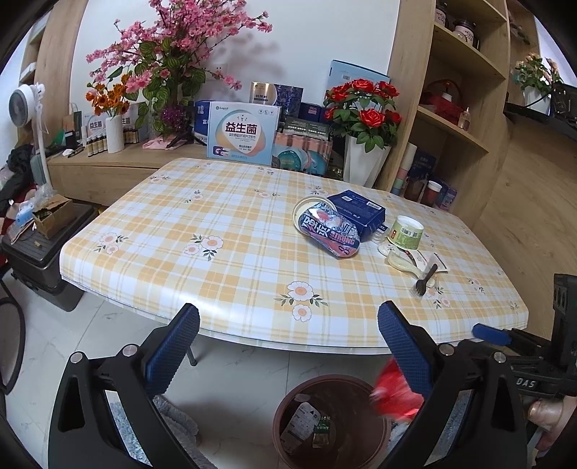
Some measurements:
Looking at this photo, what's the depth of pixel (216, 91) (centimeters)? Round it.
89 cm
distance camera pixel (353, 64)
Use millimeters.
704 mm
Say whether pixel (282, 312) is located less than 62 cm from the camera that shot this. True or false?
true
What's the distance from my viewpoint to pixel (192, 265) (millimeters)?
320 mm
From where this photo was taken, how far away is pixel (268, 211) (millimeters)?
489 mm
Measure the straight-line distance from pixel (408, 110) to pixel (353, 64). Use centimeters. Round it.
36 cm
